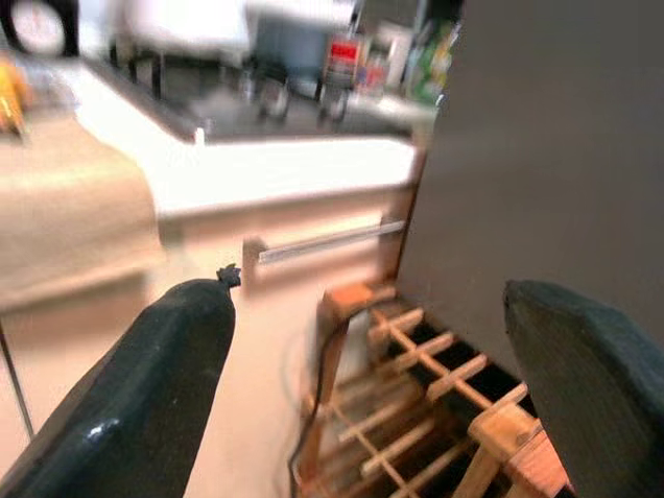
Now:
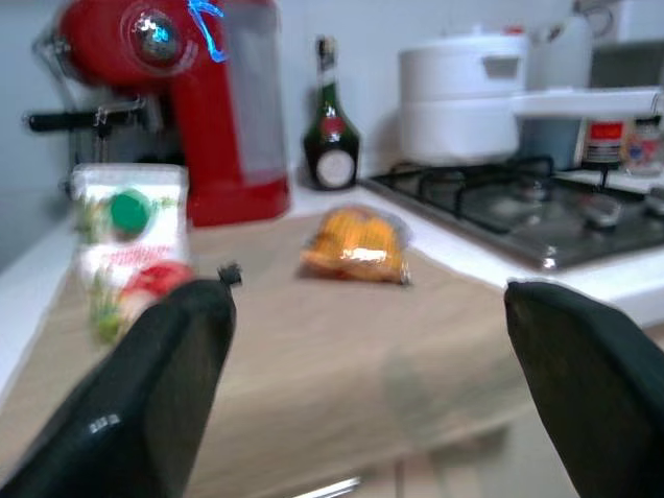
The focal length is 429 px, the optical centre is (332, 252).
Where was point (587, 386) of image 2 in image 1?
on the gripper
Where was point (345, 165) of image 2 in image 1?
[52, 26]
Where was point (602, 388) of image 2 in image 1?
on the gripper
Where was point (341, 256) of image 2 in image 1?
out of view
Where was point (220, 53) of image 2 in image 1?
out of view
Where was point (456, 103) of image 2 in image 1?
out of view
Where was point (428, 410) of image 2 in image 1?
out of view
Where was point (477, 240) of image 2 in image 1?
[155, 115]
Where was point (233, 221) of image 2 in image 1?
out of view
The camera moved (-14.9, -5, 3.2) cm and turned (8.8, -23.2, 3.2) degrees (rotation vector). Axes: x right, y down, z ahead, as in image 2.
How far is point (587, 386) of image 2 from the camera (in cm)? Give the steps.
Match in image 1: it moves with the camera, so can't triangulate
Depth: about 7.1 cm
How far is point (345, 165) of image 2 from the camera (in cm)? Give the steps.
Match in image 1: (52, 26)
Lens distortion: small
With the camera's turn undone = (52, 26) rotated by (-8.8, 23.2, -3.2) degrees = (258, 139)
Parallax in x = 258 - 345 = -87 px
Pixels from centre = 258 - 332 = -74 px
Depth = (focal length * move right - pixels from centre * move ahead) / parallax = (429 * (-14.9) - (-74) * 3.2) / (-87) = (-6392.1 - (-236.8)) / (-87) = -6155.3 / (-87) = 70.8 cm
